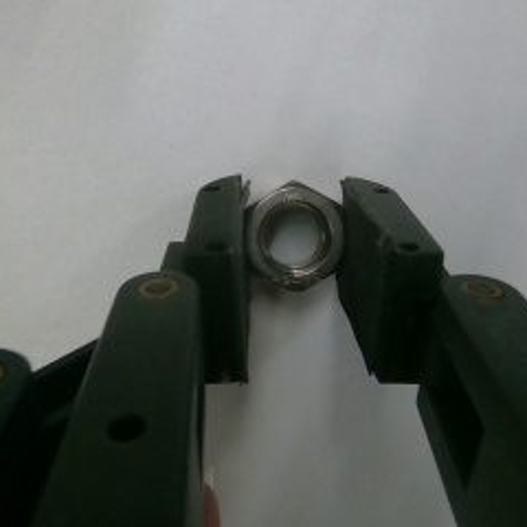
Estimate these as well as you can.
To grasp the steel hex nut at x=293, y=198, the gripper must open about 2.0 cm.
